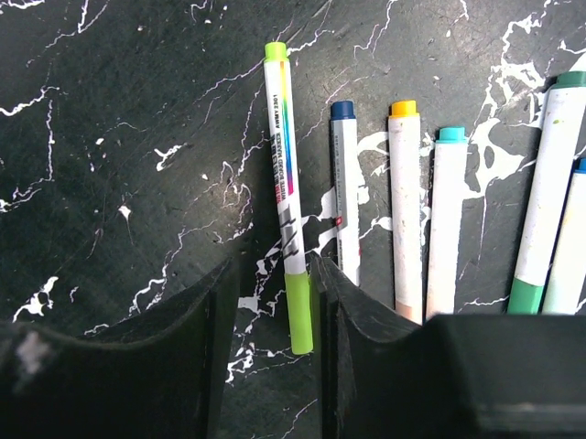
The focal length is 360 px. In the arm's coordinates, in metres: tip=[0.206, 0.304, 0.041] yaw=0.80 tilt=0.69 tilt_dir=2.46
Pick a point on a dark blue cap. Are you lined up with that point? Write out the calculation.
Dark blue cap: pixel (342, 109)
Going straight down, the gripper lands at: (278, 250)
Offset right in the picture ≈ 0.027 m
Offset up in the picture ≈ 0.063 m
Picture right, in the arm's axes = (cos(yaw), sin(yaw)) = (cos(0.80), sin(0.80)) = (0.697, 0.717)
Picture up, in the arm's axes = (-sin(yaw), cos(yaw)) = (-0.717, 0.697)
Move = offset right × picture right + offset up × picture up = 0.027 × (0.697, 0.717) + 0.063 × (-0.717, 0.697) = (-0.026, 0.063) m
New position = tip + move = (0.206, 0.304) + (-0.026, 0.063) = (0.180, 0.367) m
Distance to move = √((-0.026)² + 0.063²) = 0.068 m
Lined up (within 0.02 m)? 0.068 ≥ 0.02, so no
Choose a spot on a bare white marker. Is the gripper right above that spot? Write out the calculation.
Bare white marker: pixel (450, 145)
Going straight down, the gripper lands at: (278, 250)
Offset right in the picture ≈ 0.073 m
Offset up in the picture ≈ 0.048 m
Picture right, in the arm's axes = (cos(yaw), sin(yaw)) = (cos(0.80), sin(0.80)) = (0.697, 0.717)
Picture up, in the arm's axes = (-sin(yaw), cos(yaw)) = (-0.717, 0.697)
Move = offset right × picture right + offset up × picture up = 0.073 × (0.697, 0.717) + 0.048 × (-0.717, 0.697) = (0.016, 0.086) m
New position = tip + move = (0.206, 0.304) + (0.016, 0.086) = (0.222, 0.390) m
Distance to move = √(0.016² + 0.086²) = 0.087 m
Lined up (within 0.02 m)? 0.087 ≥ 0.02, so no
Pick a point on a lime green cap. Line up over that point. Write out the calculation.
Lime green cap: pixel (296, 283)
Going straight down, the gripper lands at: (278, 250)
Offset right in the picture ≈ 0.008 m
Offset up in the picture ≈ -0.014 m
Picture right, in the arm's axes = (cos(yaw), sin(yaw)) = (cos(0.80), sin(0.80)) = (0.697, 0.717)
Picture up, in the arm's axes = (-sin(yaw), cos(yaw)) = (-0.717, 0.697)
Move = offset right × picture right + offset up × picture up = 0.008 × (0.697, 0.717) + (-0.014) × (-0.717, 0.697) = (0.016, -0.004) m
New position = tip + move = (0.206, 0.304) + (0.016, -0.004) = (0.222, 0.300) m
Distance to move = √(0.016² + (-0.004)²) = 0.016 m
Lined up to begin with (within 0.02 m)? 0.016 < 0.02, so yes
